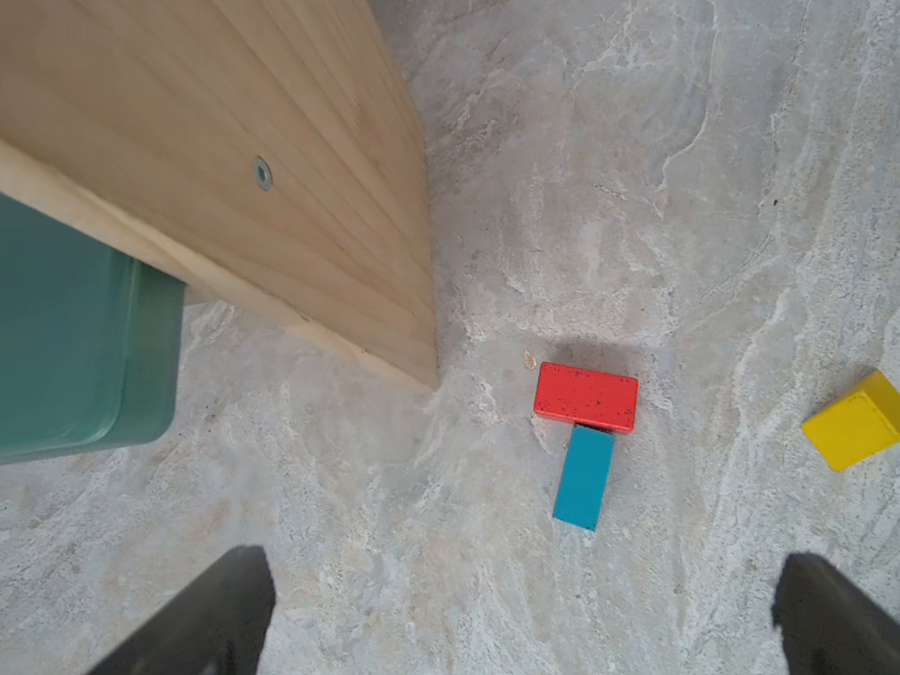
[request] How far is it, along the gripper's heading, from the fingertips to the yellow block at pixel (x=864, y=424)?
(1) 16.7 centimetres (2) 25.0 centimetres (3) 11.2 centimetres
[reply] (1) 16.7 centimetres
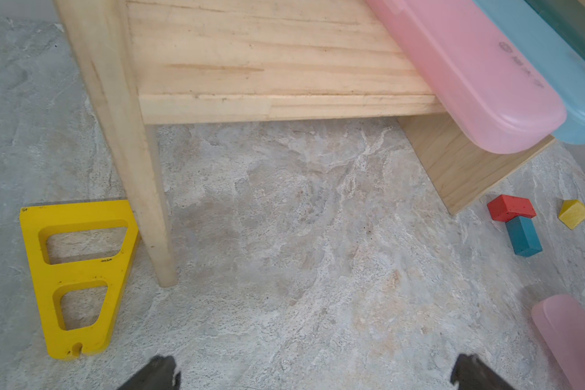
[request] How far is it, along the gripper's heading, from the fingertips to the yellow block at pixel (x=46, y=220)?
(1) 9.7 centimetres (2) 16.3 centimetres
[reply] (2) 16.3 centimetres
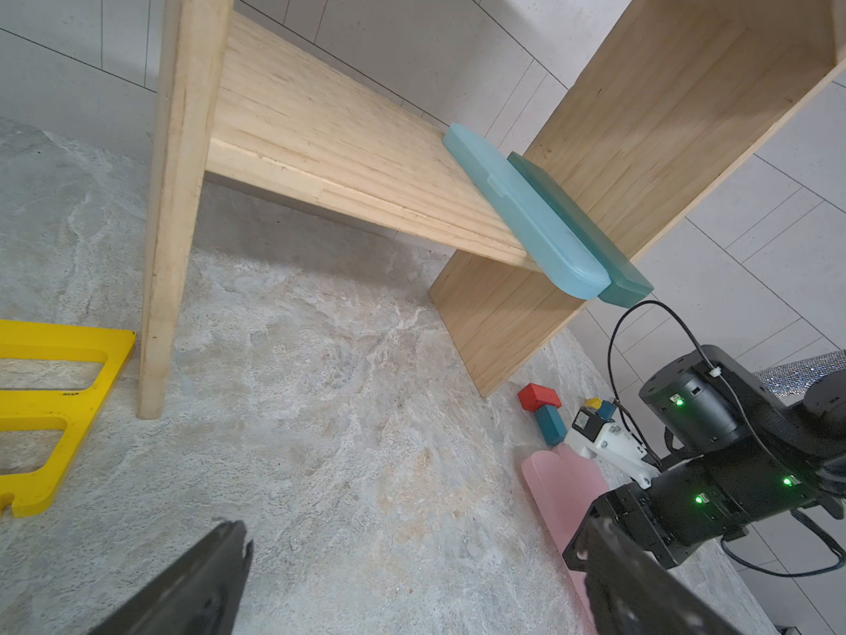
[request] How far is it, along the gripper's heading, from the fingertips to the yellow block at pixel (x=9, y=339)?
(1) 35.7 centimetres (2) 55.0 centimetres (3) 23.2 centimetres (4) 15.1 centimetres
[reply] (4) 15.1 centimetres
